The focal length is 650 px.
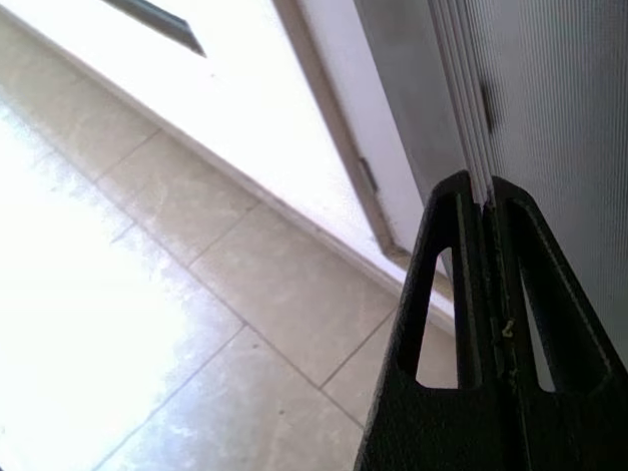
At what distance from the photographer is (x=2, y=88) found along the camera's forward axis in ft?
9.09

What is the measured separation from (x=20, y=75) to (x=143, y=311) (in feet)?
4.75

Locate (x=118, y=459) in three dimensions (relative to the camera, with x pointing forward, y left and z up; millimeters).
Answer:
(1613, 442, -517)

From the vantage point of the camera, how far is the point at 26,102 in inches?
104.24

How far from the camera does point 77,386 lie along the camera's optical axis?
1778 millimetres

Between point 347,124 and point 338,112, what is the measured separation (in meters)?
0.04

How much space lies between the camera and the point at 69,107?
8.311 feet

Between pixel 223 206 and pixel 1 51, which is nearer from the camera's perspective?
pixel 223 206

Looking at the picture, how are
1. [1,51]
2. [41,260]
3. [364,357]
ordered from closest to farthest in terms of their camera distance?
[364,357] < [41,260] < [1,51]

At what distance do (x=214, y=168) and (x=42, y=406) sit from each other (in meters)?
0.80

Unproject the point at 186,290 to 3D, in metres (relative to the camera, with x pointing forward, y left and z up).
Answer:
(1.838, 0.333, -0.144)

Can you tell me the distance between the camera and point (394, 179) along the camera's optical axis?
3.958 ft

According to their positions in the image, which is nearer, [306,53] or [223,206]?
[306,53]

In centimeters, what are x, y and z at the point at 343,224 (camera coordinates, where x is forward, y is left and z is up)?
(152.8, -7.1, 2.6)

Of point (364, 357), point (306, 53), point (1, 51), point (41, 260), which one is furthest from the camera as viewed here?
point (1, 51)

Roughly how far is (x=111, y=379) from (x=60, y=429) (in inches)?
6.23

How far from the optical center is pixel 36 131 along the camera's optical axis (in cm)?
251.6

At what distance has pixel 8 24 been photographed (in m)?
3.08

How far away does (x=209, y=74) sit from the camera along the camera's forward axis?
1.51 metres

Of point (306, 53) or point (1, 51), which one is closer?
point (306, 53)

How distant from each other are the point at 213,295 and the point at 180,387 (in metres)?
0.26

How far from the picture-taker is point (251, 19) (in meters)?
1.09

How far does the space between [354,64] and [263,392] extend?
0.87 m
